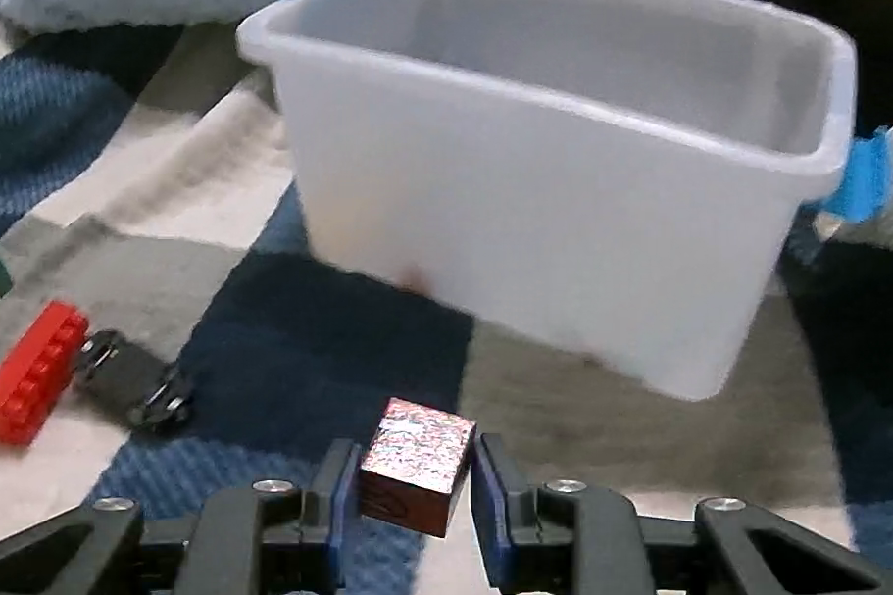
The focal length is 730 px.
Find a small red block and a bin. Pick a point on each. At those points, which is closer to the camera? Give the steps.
Small red block: pixel (418, 476), depth ≈ 13.1 cm
Bin: pixel (553, 215), depth ≈ 29.9 cm
Depths: 13.1 < 29.9
Answer: small red block
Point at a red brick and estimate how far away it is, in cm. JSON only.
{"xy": [33, 376], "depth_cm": 29.2}
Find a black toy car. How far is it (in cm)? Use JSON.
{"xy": [136, 386], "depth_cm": 29.9}
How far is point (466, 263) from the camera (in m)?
0.352
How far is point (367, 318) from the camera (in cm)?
36.8
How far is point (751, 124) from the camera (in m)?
0.384
